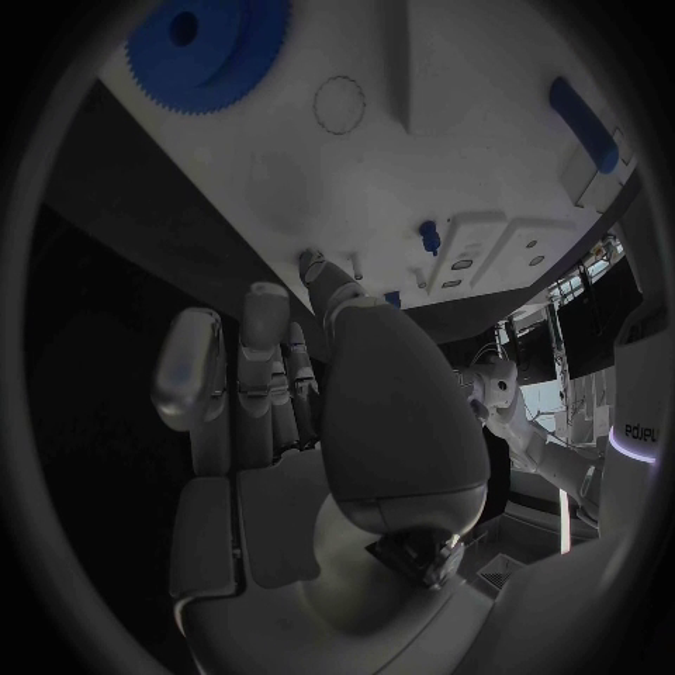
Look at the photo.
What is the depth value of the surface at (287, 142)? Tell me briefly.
The depth of the surface at (287, 142) is 0.072 m.
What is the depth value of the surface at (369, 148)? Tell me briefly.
The depth of the surface at (369, 148) is 0.078 m.
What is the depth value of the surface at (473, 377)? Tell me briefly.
The depth of the surface at (473, 377) is 0.298 m.
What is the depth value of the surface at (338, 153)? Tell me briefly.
The depth of the surface at (338, 153) is 0.081 m.
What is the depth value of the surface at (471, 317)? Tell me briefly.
The depth of the surface at (471, 317) is 0.368 m.
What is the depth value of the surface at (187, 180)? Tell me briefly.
The depth of the surface at (187, 180) is 0.077 m.
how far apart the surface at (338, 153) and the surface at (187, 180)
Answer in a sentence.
The actual distance between the surface at (338, 153) and the surface at (187, 180) is close to 0.089 m.
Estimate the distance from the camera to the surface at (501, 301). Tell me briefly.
The depth of the surface at (501, 301) is 0.294 m.
